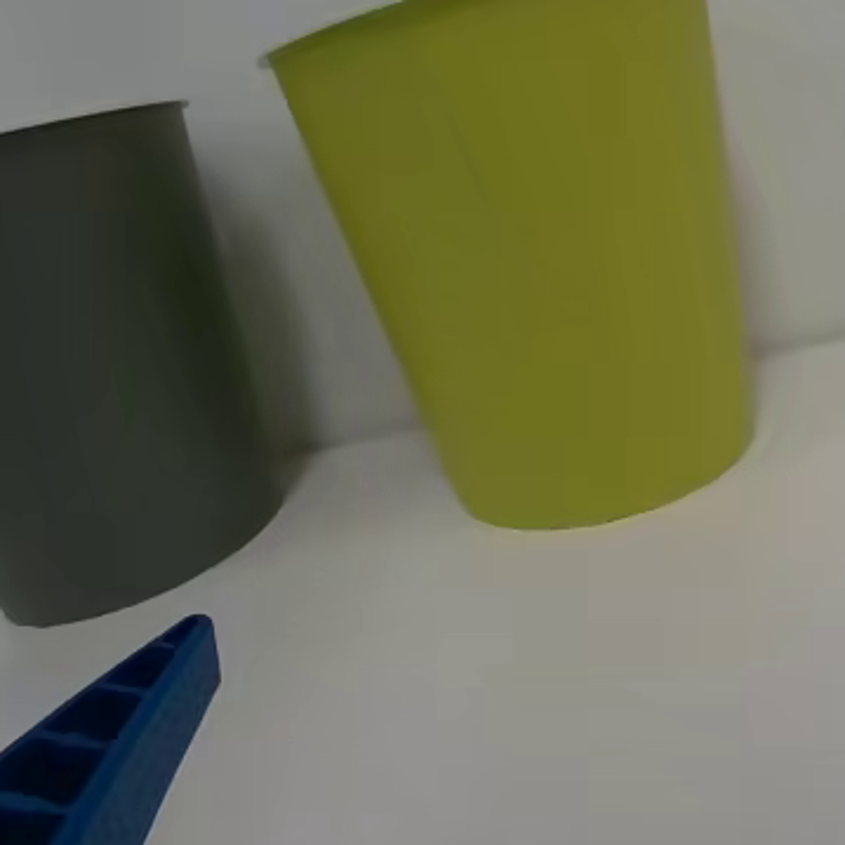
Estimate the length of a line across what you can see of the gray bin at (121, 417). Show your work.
Physical span ≈ 22.8 cm
Edges: (50, 126), (144, 596)
Span in the image = √((144 − 50)² + (596 − 126)²) = 479 px
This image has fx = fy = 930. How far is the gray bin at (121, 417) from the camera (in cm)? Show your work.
Distance from the camera = focal length × physical span ÷ span in the image = 930 × 22.8 ÷ 479 = 44.3 cm
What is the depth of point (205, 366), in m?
0.47
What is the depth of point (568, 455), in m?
0.40
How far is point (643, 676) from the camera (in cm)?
30.5
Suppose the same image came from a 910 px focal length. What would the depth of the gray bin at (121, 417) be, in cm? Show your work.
Distance from the camera = focal length × physical span ÷ span in the image = 910 × 22.8 ÷ 479 = 43.3 cm
